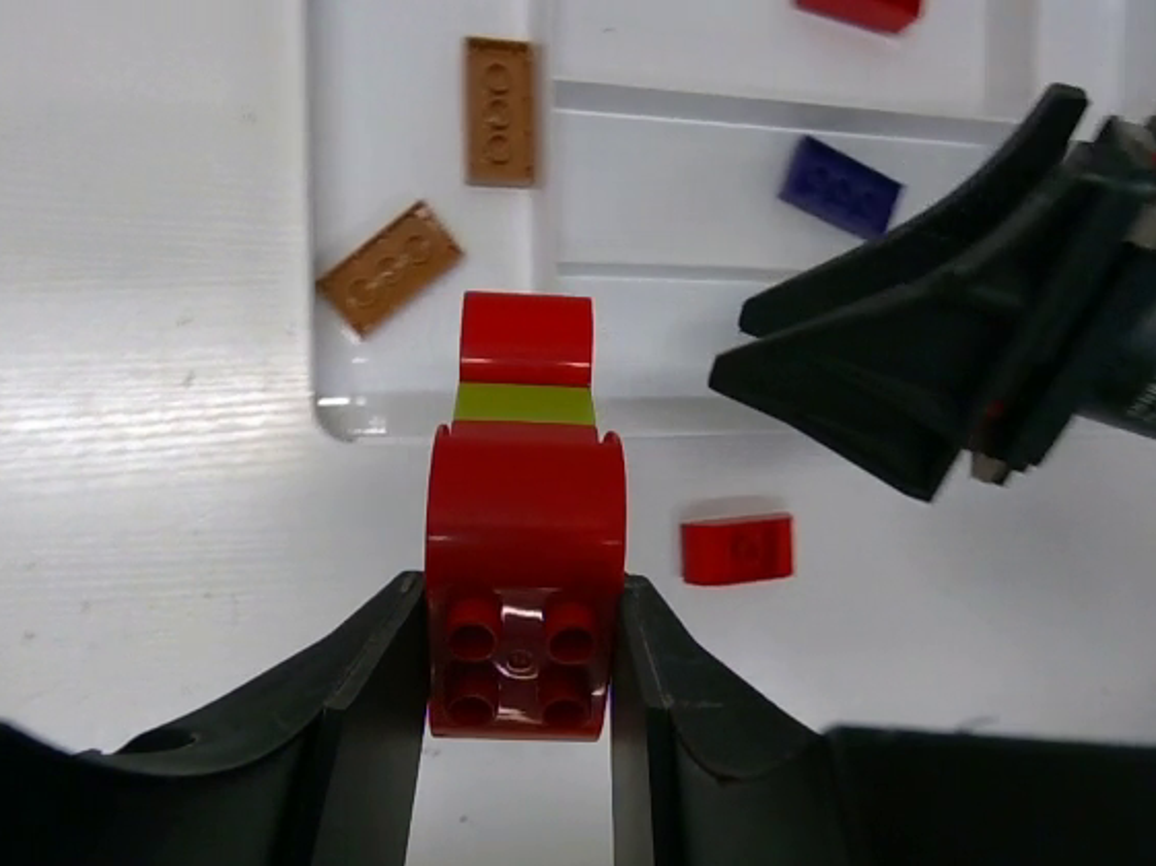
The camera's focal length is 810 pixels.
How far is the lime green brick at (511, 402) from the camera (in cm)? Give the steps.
Physical span ≈ 3.1 cm
Edges: (459, 401), (592, 406)
Span in the image = √((592 − 459)² + (406 − 401)²) = 133 px
Distance = focal length × physical span / span in the image = 810 × 3.1 / 133 = 18.9 cm
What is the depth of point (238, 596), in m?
0.377
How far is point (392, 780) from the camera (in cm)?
10.9
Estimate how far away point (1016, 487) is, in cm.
47.9
